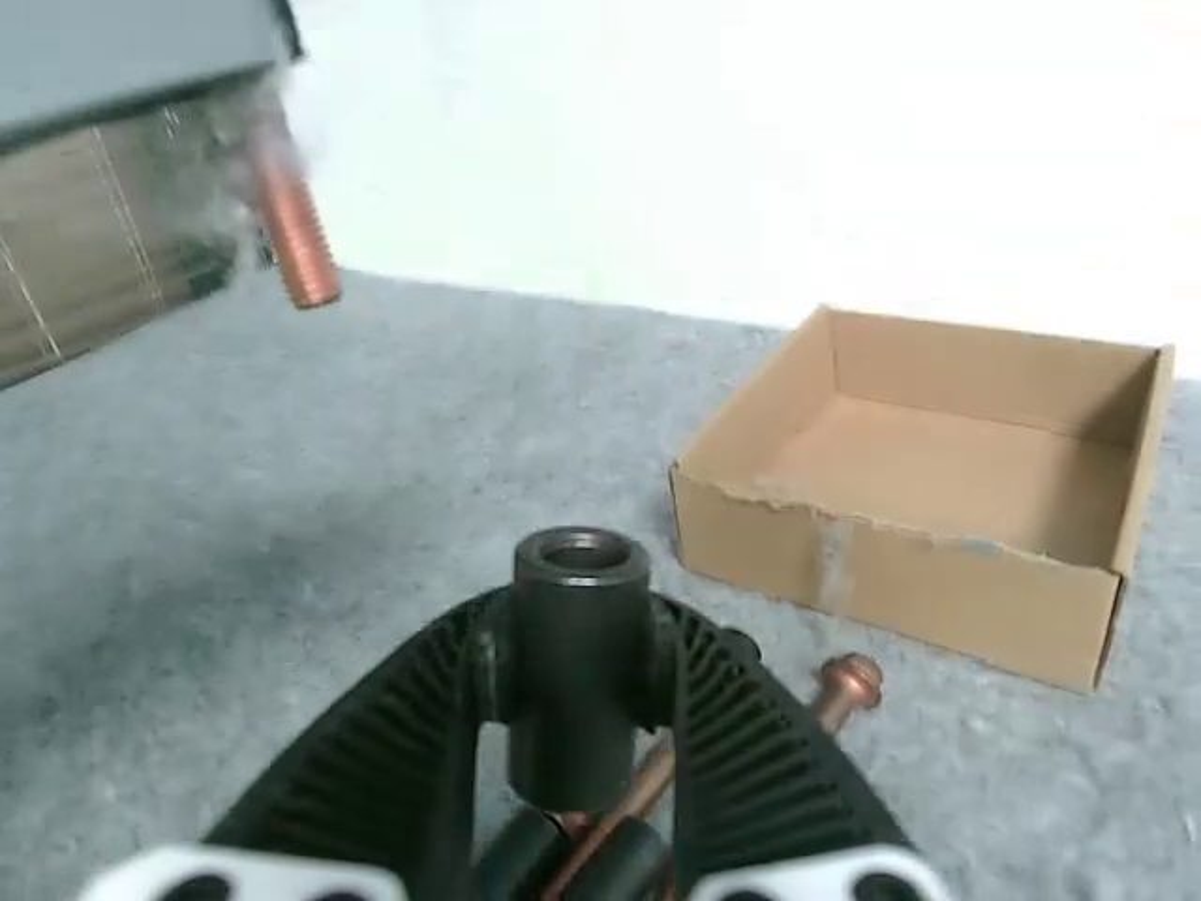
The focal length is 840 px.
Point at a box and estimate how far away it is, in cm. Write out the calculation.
Location: (901, 564)
Edge pixels: (725, 405), (1142, 524)
Span in pixels = √((1142 − 725)² + (524 − 405)²) = 434 px
Physical span ≈ 15.2 cm
Distance = focal length × physical span ÷ span in pixels = 840 × 15.2 ÷ 434 = 29.4 cm
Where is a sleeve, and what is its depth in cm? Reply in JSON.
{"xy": [578, 620], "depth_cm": 10.8}
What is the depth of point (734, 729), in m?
0.096
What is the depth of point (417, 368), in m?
0.537
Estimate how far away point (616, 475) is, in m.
0.406
